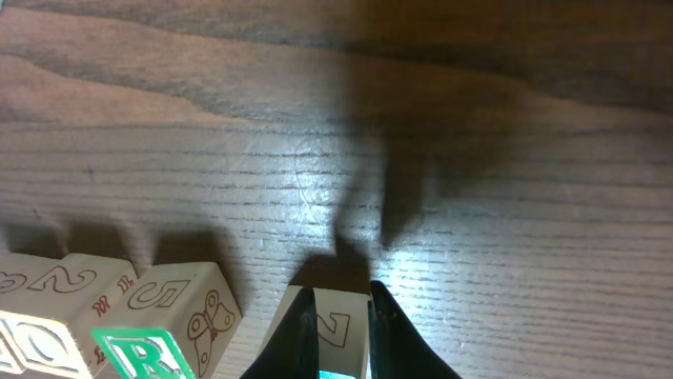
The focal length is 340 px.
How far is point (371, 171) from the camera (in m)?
0.095
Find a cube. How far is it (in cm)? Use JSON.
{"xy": [342, 311], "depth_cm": 10.7}
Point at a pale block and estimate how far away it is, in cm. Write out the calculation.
Position in the image: (164, 335)
Opposite edges: (104, 320), (240, 320)
Size in pixels = 240 − 104 = 136 px
True size ≈ 4.3 cm
Distance = focal length × true size / size in pixels = 340 × 4.3 / 136 = 10.8 cm
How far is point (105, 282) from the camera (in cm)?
12.2
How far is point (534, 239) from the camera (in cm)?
9.4
